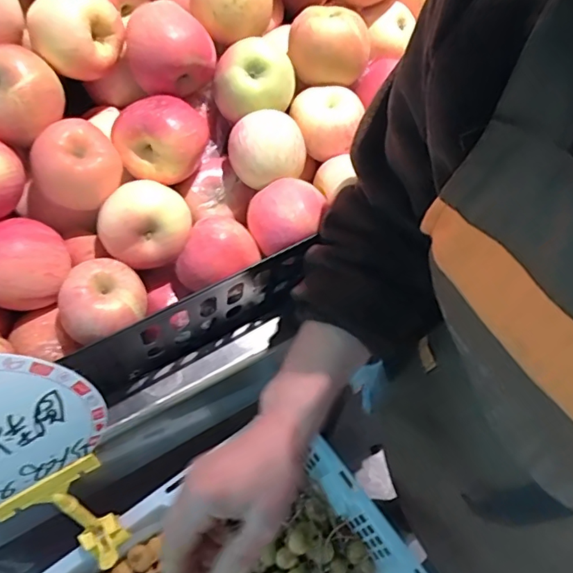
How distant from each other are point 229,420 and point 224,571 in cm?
25.7

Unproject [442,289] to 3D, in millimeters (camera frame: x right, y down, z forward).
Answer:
(94, 2, 308)

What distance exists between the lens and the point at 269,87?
463 millimetres

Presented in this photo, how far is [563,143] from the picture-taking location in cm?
21.9

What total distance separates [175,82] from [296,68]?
4.52 inches

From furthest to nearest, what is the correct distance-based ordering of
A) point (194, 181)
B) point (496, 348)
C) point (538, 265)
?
point (194, 181)
point (496, 348)
point (538, 265)

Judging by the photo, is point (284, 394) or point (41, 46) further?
point (41, 46)

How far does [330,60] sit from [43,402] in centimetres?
38.0

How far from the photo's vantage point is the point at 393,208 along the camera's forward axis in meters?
0.37

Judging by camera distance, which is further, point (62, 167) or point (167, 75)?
point (167, 75)

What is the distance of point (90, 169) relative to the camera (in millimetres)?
415

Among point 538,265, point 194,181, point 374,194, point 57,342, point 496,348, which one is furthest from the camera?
point 194,181

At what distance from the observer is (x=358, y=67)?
0.49 metres

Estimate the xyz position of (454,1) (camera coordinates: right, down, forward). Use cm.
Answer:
(7.0, -11.9, 21.2)

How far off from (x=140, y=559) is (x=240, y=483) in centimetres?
32.9

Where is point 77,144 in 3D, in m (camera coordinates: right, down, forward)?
(-0.169, -0.115, 0.414)

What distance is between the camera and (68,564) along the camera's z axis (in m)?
0.53

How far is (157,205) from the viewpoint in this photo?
1.364ft

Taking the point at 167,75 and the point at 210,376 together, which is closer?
the point at 167,75

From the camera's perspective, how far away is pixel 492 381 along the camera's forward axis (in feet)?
0.98

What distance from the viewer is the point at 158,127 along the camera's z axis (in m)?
0.42

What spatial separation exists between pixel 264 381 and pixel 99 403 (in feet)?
0.83

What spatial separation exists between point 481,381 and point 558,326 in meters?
0.08
